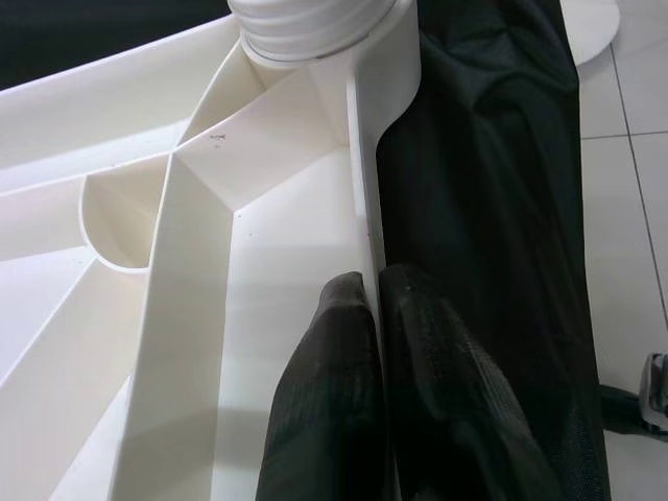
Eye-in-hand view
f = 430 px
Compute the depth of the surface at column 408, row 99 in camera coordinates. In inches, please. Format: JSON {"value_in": 5.6}
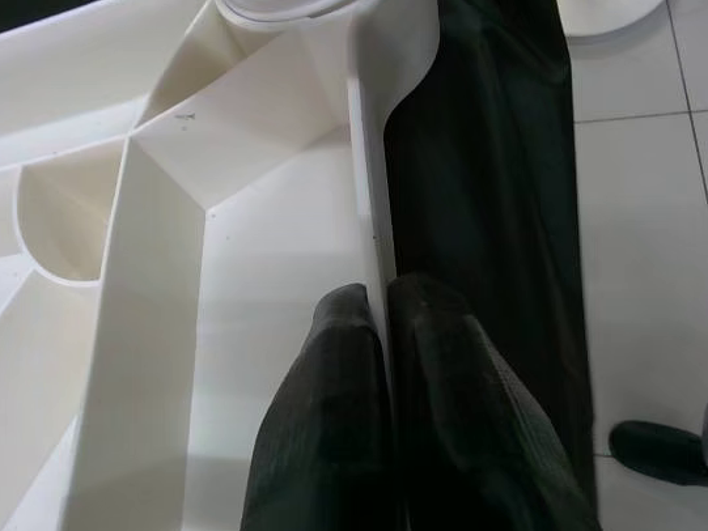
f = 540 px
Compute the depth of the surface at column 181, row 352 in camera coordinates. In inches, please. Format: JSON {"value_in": 5.5}
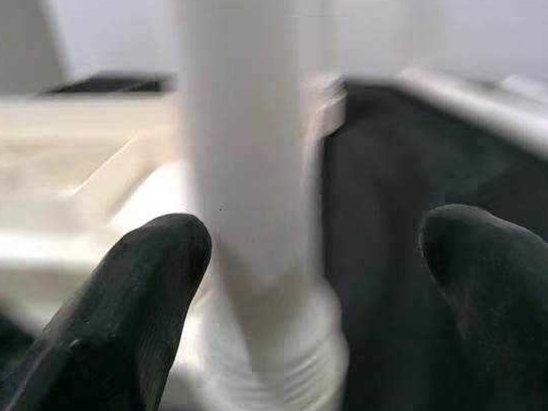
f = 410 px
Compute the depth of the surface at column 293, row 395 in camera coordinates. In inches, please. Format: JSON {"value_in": 4.7}
